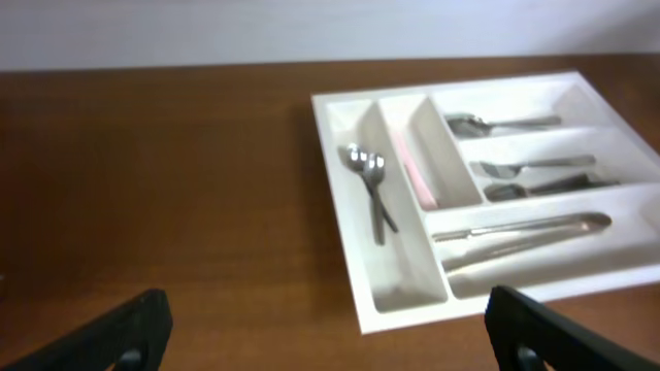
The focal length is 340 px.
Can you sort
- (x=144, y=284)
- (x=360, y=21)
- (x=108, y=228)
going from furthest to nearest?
(x=360, y=21)
(x=108, y=228)
(x=144, y=284)

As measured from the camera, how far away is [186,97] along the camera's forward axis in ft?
1.835

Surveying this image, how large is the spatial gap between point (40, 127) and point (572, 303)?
30.15 inches

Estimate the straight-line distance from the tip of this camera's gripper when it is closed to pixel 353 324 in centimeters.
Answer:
28.0

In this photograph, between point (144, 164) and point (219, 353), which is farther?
point (144, 164)

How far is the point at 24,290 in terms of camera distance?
0.365 m

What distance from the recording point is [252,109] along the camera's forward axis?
54.6cm

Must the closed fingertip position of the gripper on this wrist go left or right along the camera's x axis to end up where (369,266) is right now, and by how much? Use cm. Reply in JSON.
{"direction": "right", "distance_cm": 4.6}

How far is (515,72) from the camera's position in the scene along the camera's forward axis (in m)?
0.626

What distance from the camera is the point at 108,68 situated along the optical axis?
1.976 feet

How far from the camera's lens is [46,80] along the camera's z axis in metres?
0.578

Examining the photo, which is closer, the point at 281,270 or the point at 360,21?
the point at 281,270

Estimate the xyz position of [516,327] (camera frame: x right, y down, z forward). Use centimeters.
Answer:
(4.5, 3.4, 8.1)

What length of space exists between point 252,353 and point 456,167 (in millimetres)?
327

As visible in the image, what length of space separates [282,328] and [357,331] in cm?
7.8

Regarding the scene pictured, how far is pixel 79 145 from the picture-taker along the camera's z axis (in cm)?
49.1

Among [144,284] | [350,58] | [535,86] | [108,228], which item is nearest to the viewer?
[144,284]

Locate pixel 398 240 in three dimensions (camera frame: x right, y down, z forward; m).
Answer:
(0.082, 0.066, 0.405)

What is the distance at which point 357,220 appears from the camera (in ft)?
1.393

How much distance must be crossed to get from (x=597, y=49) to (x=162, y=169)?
0.834m

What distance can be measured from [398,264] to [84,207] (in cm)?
40.5

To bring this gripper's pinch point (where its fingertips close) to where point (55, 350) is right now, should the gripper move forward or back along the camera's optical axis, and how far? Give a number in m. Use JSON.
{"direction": "back", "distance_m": 0.035}

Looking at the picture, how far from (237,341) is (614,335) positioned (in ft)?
1.292

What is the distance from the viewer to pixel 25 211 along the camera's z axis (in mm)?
423

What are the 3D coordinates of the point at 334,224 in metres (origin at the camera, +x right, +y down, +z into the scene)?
(0.005, 0.047, 0.422)

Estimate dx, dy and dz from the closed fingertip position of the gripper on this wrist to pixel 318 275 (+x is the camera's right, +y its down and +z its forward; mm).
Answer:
(-14, 68, 287)

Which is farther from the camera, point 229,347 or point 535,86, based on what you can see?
point 535,86
